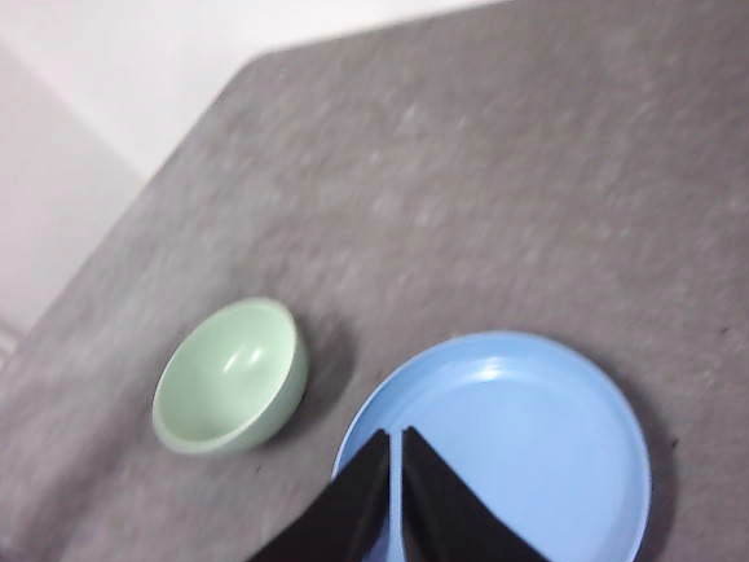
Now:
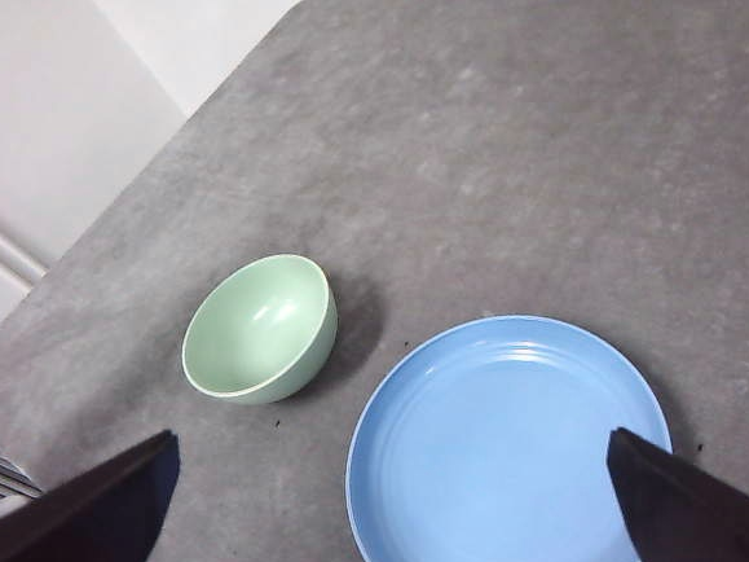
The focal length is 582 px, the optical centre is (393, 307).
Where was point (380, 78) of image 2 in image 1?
[331, 124]
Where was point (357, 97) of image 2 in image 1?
[310, 144]
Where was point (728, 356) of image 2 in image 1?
[688, 349]
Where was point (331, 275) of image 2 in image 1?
[299, 316]
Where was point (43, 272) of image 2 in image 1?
[13, 347]
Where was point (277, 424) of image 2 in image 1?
[258, 469]
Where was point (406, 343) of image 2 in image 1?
[378, 374]
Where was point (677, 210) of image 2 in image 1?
[622, 217]
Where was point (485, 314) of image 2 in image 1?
[452, 336]
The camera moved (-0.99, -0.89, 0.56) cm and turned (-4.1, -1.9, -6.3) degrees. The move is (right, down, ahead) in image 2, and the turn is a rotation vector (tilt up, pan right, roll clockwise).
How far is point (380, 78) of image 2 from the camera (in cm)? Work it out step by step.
In image 1: (331, 124)
Lens distortion: small
Corrected for the turn = (331, 124) rotated by (4.1, 1.9, 6.3) degrees = (372, 73)
Disparity in x = 372 - 380 = -8 px, too small to triangulate
Depth: about 70.4 cm
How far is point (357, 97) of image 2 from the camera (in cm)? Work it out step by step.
In image 1: (310, 144)
Lens distortion: small
Corrected for the turn = (310, 144) rotated by (4.1, 1.9, 6.3) degrees = (349, 92)
Disparity in x = 349 - 357 = -8 px, too small to triangulate
Depth: about 69.9 cm
